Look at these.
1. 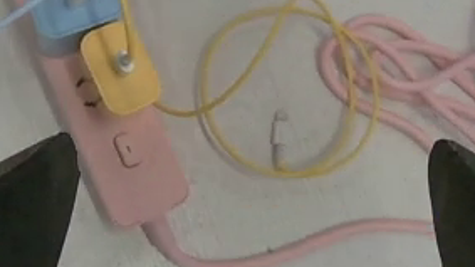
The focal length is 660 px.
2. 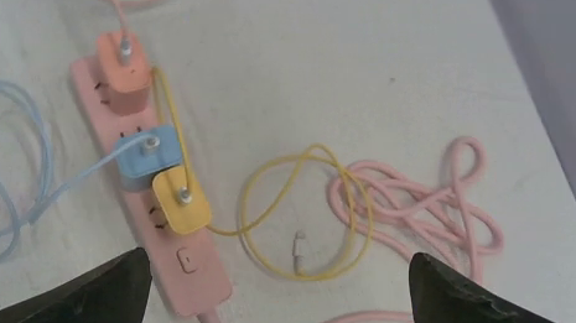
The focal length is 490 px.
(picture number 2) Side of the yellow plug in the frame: left.
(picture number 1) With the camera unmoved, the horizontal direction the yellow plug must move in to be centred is right.
